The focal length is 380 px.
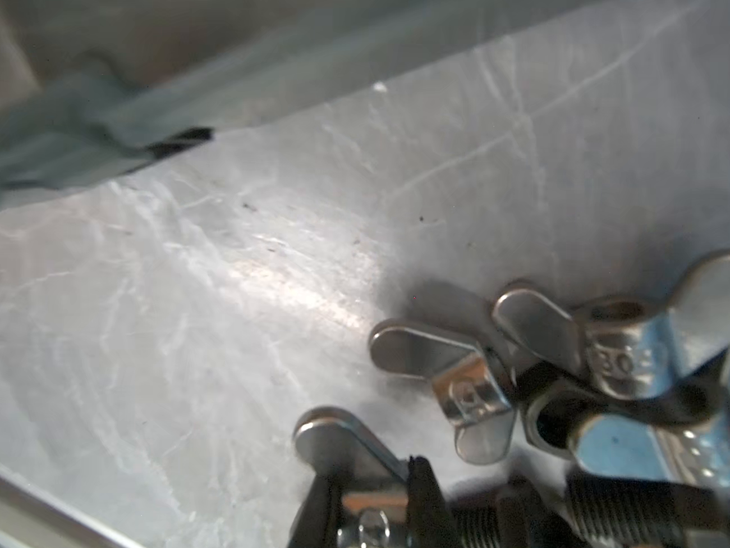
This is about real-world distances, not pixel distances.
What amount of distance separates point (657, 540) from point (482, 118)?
0.109 metres

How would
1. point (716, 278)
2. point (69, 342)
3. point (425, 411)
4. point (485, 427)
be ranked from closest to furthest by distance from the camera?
point (716, 278) → point (485, 427) → point (425, 411) → point (69, 342)

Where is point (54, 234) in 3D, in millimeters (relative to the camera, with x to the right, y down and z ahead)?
(-105, -13, 130)

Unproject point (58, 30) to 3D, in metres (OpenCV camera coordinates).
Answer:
(-0.085, -0.064, 0.105)

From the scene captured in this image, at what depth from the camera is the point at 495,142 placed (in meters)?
0.090

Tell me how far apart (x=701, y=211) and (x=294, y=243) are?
0.102m

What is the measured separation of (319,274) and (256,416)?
0.057 meters

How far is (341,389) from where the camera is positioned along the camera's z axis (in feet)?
0.401

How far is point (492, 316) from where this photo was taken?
103mm

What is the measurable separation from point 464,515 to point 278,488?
67 mm

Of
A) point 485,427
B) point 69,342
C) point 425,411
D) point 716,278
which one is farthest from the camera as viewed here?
point 69,342

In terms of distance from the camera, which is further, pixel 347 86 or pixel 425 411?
pixel 425 411

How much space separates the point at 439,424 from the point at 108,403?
125 millimetres

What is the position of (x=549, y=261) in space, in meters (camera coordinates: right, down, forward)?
(0.047, -0.003, 0.096)

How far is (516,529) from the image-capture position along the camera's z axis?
0.103 metres

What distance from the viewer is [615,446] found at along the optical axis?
0.089 m

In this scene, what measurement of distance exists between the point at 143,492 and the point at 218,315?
91mm

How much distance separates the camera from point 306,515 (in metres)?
0.074

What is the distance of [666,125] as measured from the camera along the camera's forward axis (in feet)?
0.265

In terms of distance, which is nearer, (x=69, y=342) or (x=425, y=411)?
(x=425, y=411)

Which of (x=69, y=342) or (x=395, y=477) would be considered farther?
(x=69, y=342)

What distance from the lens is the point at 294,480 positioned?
13.9cm

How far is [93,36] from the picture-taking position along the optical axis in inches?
4.09
